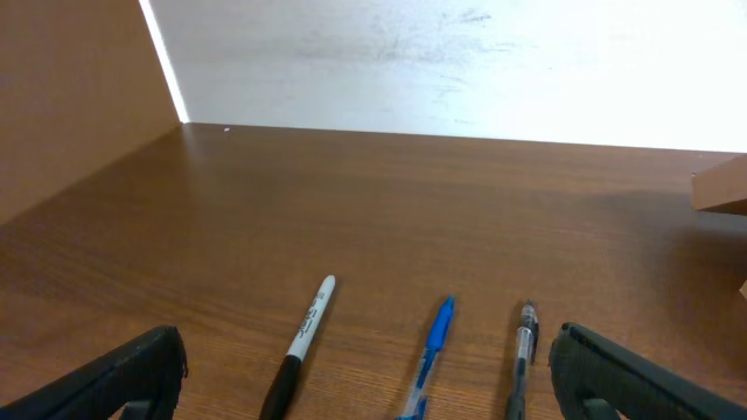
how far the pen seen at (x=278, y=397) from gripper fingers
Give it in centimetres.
The fingertips are 17.9 cm from the pen seen at (x=278, y=397).
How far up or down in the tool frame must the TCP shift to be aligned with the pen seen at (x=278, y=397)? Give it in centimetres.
The TCP, moving up or down in the gripper's frame to center on the pen seen at (x=278, y=397), needs to go 14.1 cm down.
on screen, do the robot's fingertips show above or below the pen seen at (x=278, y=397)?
The robot's fingertips appear above the pen seen at (x=278, y=397) in the image.
